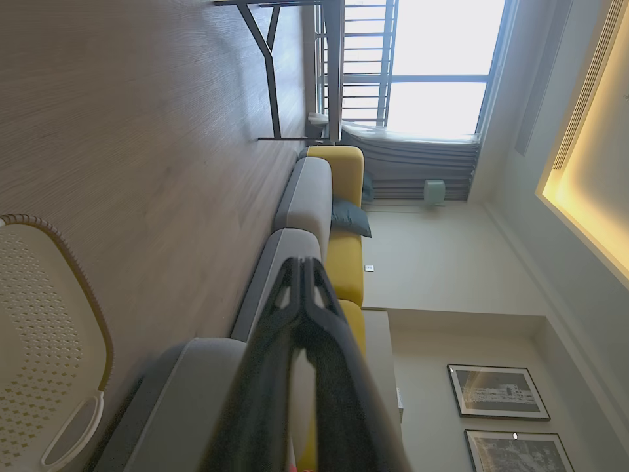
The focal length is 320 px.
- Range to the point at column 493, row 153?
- 352.3 cm
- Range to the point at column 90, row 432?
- 41.3 cm
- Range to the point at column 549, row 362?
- 234.3 cm
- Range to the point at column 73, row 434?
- 40.8 cm
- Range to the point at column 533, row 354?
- 246.9 cm
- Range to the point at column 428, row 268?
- 294.0 cm
